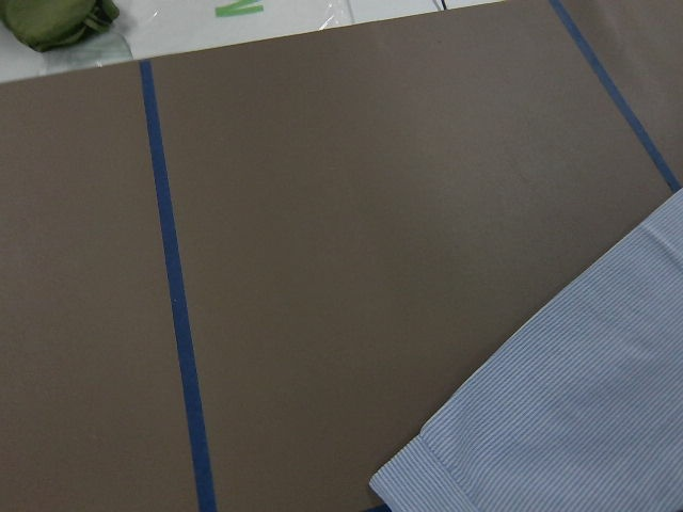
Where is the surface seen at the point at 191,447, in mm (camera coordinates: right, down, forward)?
(-95, 119, 313)

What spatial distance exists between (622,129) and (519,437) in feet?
0.938

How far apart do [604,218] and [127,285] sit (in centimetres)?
36.8

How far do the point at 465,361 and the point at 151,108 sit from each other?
0.328 meters

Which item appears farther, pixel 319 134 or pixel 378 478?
pixel 319 134

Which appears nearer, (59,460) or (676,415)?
(59,460)

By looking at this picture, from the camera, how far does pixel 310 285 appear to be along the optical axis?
1.186ft

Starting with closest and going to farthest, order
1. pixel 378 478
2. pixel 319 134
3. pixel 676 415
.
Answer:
pixel 378 478, pixel 676 415, pixel 319 134

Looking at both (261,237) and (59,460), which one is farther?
(261,237)

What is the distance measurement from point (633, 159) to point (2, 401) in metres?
0.508

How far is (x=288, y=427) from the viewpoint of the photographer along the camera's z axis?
0.320 meters

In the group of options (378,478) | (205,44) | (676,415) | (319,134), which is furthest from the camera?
(205,44)

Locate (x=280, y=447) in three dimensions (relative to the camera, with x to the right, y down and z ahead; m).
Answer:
(-0.039, 0.120, 0.315)

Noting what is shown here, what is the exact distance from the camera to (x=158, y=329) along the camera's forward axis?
343mm

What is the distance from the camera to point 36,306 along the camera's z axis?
1.136 ft

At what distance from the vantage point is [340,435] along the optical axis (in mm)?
319

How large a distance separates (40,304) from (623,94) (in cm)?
51.1

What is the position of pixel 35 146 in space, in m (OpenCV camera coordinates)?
(-0.249, -0.091, 0.402)

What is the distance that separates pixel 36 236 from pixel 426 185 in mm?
300

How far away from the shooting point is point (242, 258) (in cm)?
36.8

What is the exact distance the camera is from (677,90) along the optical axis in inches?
17.81

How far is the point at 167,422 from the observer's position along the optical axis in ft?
1.043

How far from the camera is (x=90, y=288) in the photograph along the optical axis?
1.160ft
